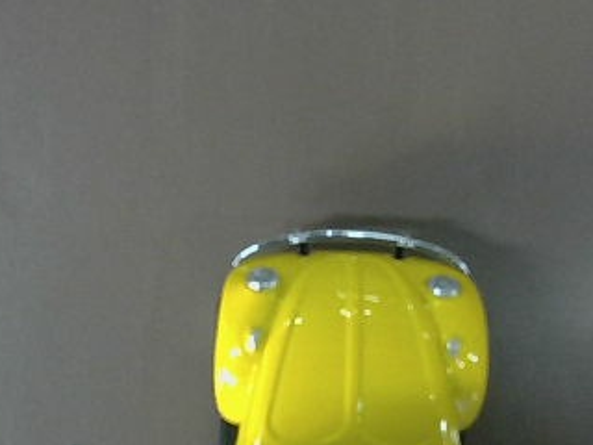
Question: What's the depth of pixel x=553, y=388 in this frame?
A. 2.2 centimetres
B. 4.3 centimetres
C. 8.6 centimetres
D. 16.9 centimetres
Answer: D

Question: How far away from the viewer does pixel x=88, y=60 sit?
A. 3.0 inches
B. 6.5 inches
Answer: B

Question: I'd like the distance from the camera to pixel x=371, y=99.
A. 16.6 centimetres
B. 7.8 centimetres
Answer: A

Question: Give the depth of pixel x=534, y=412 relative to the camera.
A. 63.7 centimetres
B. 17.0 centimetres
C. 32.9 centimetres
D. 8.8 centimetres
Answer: B

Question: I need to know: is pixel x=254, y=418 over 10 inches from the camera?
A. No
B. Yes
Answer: A

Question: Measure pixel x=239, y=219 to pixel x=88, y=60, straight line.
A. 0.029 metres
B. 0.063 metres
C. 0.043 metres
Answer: C

